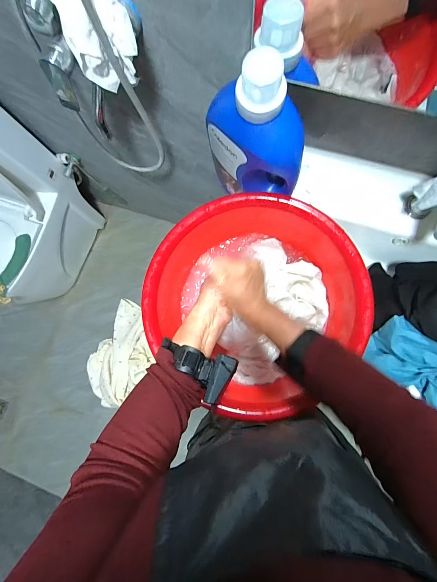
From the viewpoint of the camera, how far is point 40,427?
1392mm

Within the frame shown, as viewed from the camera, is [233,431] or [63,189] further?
[63,189]

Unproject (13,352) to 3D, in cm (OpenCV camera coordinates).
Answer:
(-108.9, 33.0, 146.3)

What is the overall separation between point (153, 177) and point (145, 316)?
0.718 meters

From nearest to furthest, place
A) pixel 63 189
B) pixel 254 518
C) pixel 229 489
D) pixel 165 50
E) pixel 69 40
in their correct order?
pixel 254 518, pixel 229 489, pixel 69 40, pixel 165 50, pixel 63 189

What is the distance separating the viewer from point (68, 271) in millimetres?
1370

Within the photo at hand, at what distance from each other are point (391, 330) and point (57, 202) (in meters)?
1.227

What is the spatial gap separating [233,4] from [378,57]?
40.3 cm

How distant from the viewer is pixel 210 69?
0.514 m

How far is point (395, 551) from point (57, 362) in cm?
164.3

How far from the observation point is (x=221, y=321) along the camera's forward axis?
426 millimetres

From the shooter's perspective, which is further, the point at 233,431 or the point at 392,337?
the point at 392,337

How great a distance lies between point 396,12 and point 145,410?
73.6 cm

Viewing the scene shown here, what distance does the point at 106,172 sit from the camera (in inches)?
45.12

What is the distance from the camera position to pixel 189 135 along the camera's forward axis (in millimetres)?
724

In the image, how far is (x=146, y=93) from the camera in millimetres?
623

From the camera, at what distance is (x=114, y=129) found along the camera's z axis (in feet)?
2.606

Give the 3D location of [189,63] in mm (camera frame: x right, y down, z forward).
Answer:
(-54, -417, 514)

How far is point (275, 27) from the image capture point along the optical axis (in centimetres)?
31.7

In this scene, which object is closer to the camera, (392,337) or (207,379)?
(207,379)

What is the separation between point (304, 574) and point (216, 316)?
0.293 metres

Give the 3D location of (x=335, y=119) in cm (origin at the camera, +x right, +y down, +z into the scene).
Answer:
(22.9, -33.6, 55.0)

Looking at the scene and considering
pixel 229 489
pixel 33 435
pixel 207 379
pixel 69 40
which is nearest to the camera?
pixel 229 489
